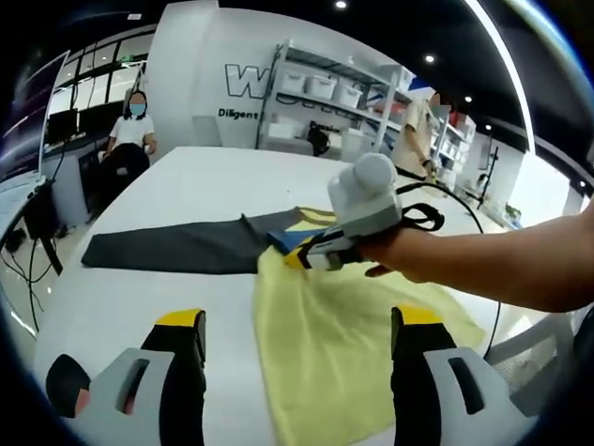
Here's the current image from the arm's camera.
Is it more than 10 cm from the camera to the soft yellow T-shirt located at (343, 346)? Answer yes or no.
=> Yes
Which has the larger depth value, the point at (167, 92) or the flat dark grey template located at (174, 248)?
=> The point at (167, 92)
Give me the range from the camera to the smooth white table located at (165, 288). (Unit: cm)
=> 20.3 cm
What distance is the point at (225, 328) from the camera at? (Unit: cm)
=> 18.5 cm
